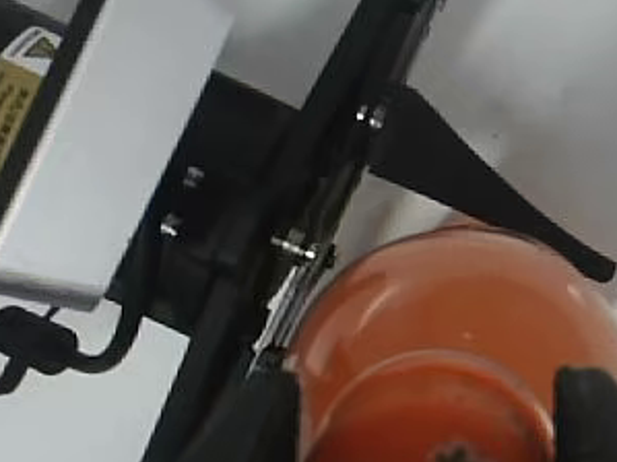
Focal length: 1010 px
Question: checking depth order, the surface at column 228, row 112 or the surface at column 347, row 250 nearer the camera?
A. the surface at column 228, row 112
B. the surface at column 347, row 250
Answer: A

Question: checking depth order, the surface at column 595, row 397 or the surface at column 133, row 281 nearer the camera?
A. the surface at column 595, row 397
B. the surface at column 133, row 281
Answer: A

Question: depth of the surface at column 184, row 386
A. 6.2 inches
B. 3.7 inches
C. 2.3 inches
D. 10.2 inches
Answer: D

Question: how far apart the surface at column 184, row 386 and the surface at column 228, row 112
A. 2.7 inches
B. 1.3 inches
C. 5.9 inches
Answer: A

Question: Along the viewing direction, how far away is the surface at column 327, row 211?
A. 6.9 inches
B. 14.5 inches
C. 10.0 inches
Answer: C

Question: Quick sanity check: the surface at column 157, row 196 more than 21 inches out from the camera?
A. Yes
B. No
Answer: B

